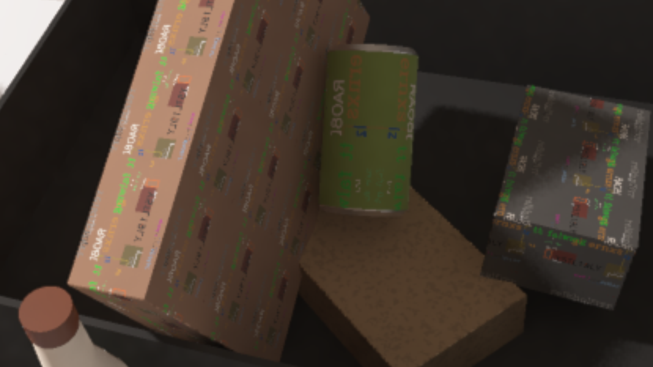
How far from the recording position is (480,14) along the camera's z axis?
3.075 ft

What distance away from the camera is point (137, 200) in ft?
2.112

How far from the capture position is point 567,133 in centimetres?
83.4

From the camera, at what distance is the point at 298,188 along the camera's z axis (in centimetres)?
79.9

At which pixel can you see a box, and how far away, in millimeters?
(570, 197), 777 millimeters

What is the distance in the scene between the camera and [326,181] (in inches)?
31.38

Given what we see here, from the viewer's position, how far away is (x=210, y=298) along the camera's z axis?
693 millimetres

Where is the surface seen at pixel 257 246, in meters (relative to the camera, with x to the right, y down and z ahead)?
(-0.048, 0.043, 0.747)

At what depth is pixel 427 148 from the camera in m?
0.946

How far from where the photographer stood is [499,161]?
931mm
